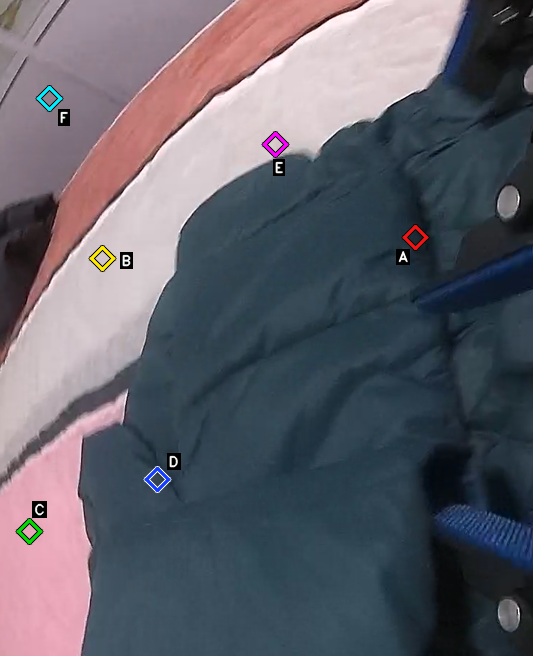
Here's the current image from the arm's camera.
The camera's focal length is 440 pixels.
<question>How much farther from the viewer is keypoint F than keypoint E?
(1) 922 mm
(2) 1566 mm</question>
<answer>(1)</answer>
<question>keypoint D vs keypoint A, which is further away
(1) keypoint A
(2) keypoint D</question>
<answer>(2)</answer>
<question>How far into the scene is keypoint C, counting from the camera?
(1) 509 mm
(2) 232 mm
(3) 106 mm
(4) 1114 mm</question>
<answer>(1)</answer>
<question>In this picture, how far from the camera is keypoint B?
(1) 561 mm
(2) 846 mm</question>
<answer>(1)</answer>
